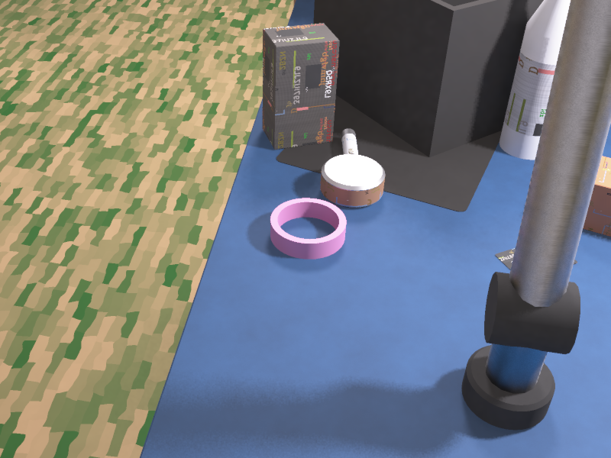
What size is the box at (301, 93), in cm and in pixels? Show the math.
Actual size ≈ 17.0 cm
Edges: (301, 25), (301, 145)
Size in pixels = 145 − 25 = 120 px
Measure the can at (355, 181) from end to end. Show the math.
Actual size ≈ 8.2 cm
Edges: (321, 179), (383, 183)
Size in pixels = √((383 − 321)² + (183 − 179)²) = 62 px
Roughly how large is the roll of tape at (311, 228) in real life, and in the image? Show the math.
Actual size ≈ 9.1 cm
Edges: (270, 228), (345, 228)
Size in pixels = 345 − 270 = 75 px
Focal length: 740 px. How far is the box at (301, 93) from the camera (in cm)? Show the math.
Distance = focal length × actual size / size in pixels = 740 × 17.0 / 120 = 104.8 cm
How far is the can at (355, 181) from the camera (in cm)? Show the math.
Distance = focal length × actual size / size in pixels = 740 × 8.2 / 62 = 97.9 cm
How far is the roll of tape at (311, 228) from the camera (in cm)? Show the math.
Distance = focal length × actual size / size in pixels = 740 × 9.1 / 75 = 89.8 cm
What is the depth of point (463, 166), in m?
1.058
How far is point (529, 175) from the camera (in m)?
1.049
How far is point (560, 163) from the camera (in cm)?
57.0
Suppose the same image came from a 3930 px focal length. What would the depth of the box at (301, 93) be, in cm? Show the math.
Distance = focal length × actual size / size in pixels = 3930 × 17.0 / 120 = 556.8 cm
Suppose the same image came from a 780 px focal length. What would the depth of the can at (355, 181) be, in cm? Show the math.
Distance = focal length × actual size / size in pixels = 780 × 8.2 / 62 = 103.2 cm
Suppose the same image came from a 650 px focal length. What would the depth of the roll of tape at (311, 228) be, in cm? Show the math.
Distance = focal length × actual size / size in pixels = 650 × 9.1 / 75 = 78.9 cm
